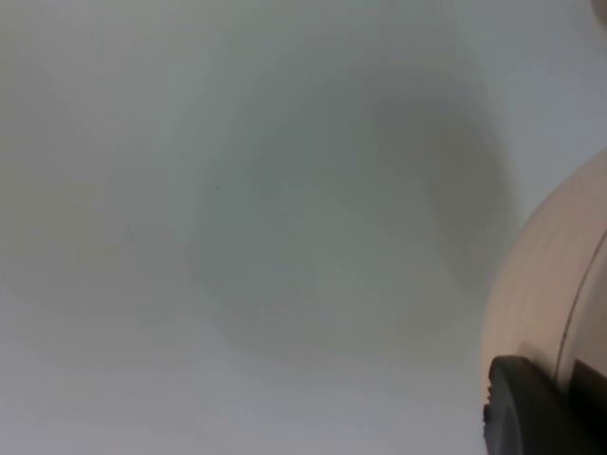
Question: the depth at the point at (59, 105)?
Answer: approximately 0.213 m

Question: Could you estimate how far the point at (349, 33) is from the camera?
Answer: approximately 0.244 m

Question: Tell me which of the point at (472, 230) and the point at (191, 27) is more distant from the lens.
Answer: the point at (472, 230)

